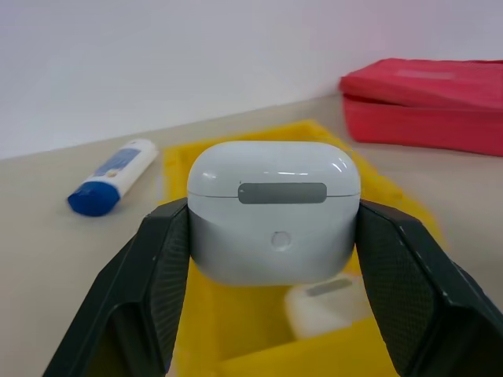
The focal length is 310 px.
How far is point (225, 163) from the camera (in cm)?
8.7
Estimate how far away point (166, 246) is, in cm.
7.1
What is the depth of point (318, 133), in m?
0.258
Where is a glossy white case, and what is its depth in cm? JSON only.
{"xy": [273, 213], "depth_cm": 8.6}
